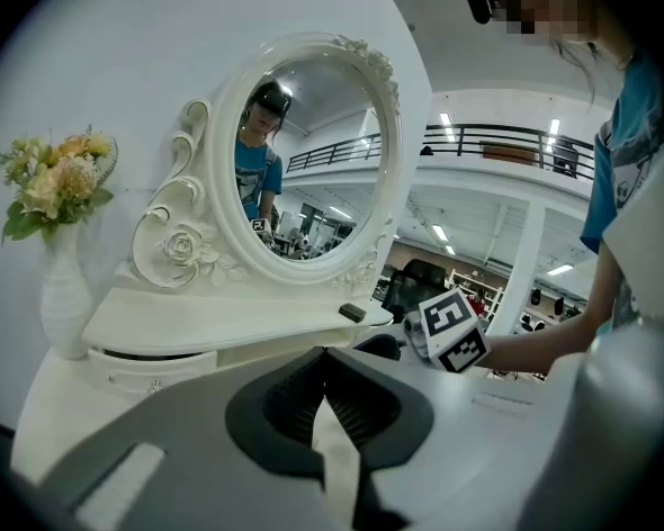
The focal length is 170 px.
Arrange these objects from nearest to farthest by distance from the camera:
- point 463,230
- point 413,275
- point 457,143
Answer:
point 413,275 < point 457,143 < point 463,230

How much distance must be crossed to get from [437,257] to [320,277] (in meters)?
5.24

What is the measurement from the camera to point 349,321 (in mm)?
428

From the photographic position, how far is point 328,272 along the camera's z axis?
460 millimetres

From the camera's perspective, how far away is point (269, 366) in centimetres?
7.6

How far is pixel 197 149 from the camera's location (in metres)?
0.19

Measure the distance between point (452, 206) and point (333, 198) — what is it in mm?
2640

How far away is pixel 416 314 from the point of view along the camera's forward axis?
21.5cm

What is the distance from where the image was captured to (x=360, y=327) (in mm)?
482

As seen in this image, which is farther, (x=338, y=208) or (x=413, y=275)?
(x=338, y=208)

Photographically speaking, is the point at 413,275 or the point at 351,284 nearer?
the point at 351,284

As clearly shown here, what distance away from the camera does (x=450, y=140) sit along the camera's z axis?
2218 millimetres

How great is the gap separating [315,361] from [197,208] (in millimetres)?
285

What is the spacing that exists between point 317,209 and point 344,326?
13.371 ft

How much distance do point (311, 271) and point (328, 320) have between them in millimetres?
125

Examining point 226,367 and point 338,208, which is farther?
point 338,208

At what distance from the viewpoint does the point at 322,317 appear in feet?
1.28

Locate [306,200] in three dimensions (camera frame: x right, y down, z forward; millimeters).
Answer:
(-654, -1710, 4287)

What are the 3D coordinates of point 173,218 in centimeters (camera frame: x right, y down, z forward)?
(-24.7, -7.5, 20.1)

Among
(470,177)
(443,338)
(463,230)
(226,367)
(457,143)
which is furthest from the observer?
(463,230)

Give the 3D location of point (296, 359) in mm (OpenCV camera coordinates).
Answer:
(-19, 53, 87)

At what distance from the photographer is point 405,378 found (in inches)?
2.58

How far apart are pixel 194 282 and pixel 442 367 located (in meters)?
0.39
